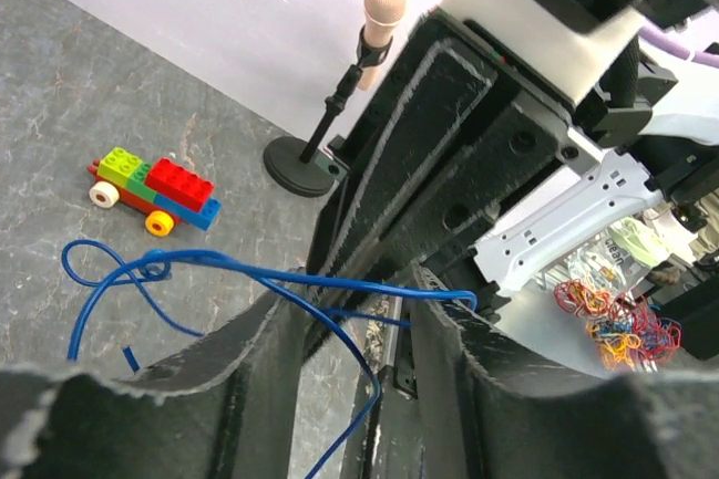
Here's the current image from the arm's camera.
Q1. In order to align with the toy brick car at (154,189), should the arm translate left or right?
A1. left

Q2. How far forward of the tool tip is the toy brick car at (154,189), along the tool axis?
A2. 26.7 centimetres

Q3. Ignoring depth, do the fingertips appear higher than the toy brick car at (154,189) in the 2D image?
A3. no

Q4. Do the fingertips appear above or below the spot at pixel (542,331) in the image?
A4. above

